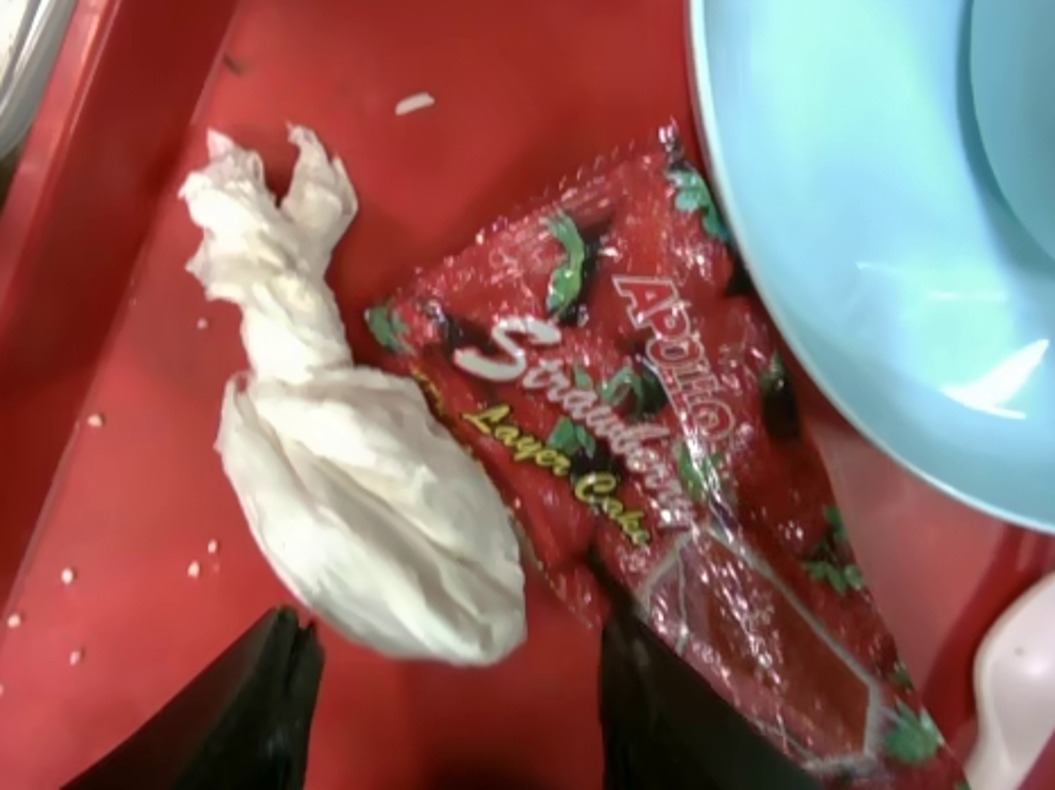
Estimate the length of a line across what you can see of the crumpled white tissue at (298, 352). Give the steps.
Real size ≈ 8.0 cm
Endpoints: (208, 164), (447, 661)
Size in the image = sqrt((447 - 208)^2 + (661 - 164)^2) = 551 px
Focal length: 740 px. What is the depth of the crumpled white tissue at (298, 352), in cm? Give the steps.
Distance = focal length * real size / size in the image = 740 * 8.0 / 551 = 10.7 cm
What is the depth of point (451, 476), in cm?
11.0
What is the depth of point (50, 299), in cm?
10.7
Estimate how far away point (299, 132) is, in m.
0.114
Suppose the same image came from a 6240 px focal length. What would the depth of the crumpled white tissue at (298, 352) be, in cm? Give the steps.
Distance = focal length * real size / size in the image = 6240 * 8.0 / 551 = 90.6 cm
